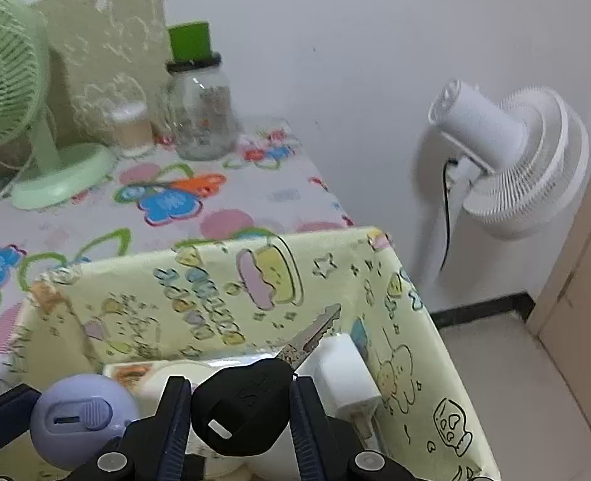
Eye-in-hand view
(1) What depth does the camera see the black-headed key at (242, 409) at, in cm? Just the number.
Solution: 10.9
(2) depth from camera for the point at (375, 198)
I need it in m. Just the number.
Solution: 0.794
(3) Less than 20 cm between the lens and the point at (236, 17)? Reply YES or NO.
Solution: NO
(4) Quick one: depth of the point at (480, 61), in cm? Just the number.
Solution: 65.1
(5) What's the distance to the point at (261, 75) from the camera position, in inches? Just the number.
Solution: 23.5
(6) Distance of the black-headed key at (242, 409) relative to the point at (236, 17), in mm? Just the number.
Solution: 587
